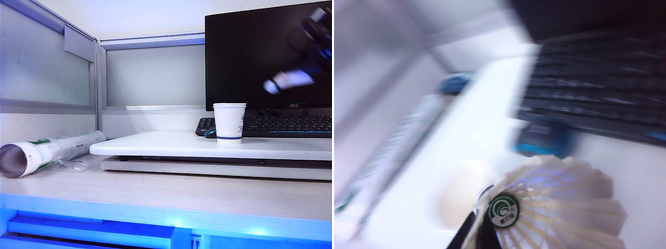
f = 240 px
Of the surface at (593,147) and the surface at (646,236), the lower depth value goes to the surface at (646,236).
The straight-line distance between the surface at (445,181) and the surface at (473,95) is 9.0in.
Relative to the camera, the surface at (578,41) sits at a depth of 13.7in.
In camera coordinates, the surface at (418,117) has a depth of 24.7in.
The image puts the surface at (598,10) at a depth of 10.8in.
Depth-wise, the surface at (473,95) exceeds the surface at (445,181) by 6.0in.
